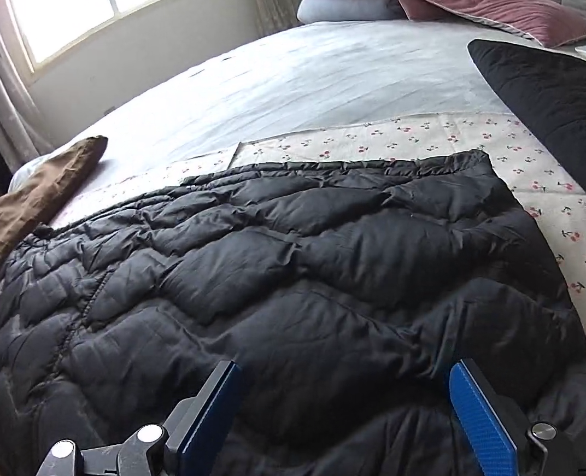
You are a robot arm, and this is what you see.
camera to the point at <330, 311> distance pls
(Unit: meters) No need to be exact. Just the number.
0.14
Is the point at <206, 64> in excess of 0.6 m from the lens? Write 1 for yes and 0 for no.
1
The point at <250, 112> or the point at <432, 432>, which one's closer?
point at <432, 432>
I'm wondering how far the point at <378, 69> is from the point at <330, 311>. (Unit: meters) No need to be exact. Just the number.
0.63
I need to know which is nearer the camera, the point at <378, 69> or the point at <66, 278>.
point at <66, 278>
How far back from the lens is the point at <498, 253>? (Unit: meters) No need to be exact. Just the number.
0.14
